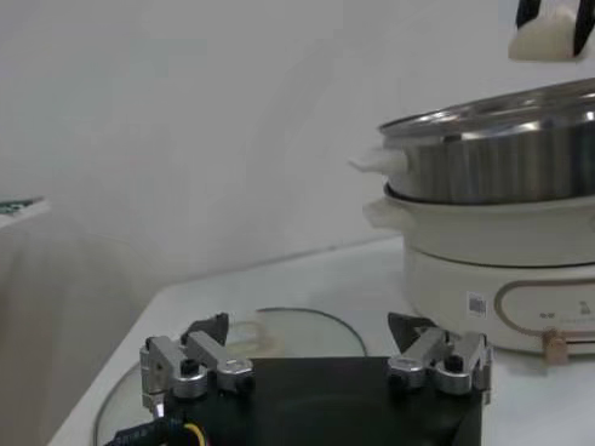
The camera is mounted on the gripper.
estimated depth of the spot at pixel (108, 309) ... 0.780 meters
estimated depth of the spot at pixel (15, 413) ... 0.831 meters
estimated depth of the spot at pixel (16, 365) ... 0.805 meters
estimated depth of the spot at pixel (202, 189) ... 0.728 meters
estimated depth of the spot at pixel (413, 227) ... 0.410 meters
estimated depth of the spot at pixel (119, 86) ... 0.685 meters
